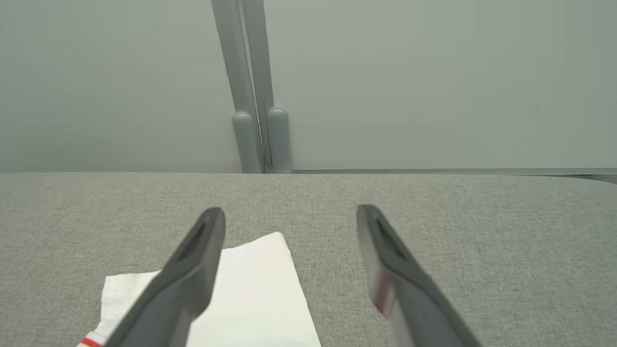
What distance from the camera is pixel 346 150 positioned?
662mm

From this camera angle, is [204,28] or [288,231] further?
[204,28]

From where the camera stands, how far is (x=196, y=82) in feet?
1.814

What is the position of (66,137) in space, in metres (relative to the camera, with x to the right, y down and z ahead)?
(-0.476, -0.073, 0.615)

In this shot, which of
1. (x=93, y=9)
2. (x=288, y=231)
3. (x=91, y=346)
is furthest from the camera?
(x=93, y=9)

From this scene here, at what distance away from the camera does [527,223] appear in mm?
281

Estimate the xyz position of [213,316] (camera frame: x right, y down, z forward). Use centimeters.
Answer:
(-6.3, 9.6, 21.3)

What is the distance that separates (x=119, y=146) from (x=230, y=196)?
45.8 centimetres

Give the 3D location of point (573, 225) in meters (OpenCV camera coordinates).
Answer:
(0.214, 0.042, 0.282)

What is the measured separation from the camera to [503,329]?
0.702 ft

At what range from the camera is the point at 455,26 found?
0.496m

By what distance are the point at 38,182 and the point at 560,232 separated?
18.98 inches

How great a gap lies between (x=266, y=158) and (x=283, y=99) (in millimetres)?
137

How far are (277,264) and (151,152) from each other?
51.2 cm

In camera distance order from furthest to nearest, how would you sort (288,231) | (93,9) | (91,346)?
(93,9) > (288,231) > (91,346)

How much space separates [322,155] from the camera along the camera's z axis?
67.4 cm

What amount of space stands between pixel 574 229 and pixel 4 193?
52.1cm

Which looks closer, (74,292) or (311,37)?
(74,292)

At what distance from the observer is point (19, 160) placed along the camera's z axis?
0.652 meters

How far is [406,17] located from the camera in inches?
19.36

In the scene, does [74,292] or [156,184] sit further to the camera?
[156,184]

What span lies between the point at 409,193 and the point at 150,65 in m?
0.458

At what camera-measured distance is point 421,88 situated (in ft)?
1.867
